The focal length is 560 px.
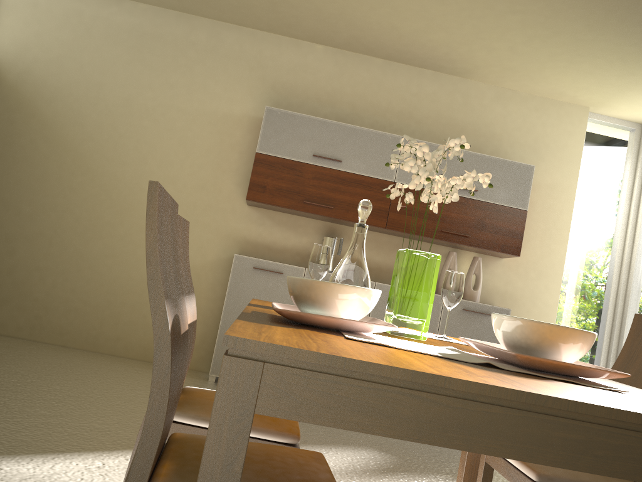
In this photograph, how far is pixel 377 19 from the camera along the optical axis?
14.1ft

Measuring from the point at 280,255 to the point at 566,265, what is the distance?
104 inches

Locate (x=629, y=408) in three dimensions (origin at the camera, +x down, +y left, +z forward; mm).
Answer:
(260, -479, 863)

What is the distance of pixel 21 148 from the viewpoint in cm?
465

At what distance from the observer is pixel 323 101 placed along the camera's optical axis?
16.1ft

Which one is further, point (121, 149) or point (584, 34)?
point (121, 149)

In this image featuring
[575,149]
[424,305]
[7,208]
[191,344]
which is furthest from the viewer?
[575,149]

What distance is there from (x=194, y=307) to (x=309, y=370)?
44.3 inches

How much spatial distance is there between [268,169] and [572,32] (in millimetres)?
2443

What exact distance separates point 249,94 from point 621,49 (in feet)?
9.59

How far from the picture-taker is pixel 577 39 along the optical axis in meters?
4.02

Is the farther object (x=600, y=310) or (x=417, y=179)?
(x=600, y=310)

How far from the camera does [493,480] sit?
3.17 m

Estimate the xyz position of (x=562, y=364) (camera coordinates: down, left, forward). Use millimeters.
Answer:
(257, -502, 1156)

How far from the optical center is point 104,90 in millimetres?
4740

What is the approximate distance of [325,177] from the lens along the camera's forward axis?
4.52 metres

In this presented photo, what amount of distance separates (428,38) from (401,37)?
221mm

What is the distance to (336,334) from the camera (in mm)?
1184

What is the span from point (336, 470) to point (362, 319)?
1626mm

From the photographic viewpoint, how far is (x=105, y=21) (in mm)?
4782

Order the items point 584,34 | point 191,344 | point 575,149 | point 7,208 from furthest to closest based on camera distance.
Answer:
point 575,149, point 7,208, point 584,34, point 191,344

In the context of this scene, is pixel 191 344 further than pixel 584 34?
No

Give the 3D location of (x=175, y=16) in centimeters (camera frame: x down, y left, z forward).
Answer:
(-195, 126, 484)
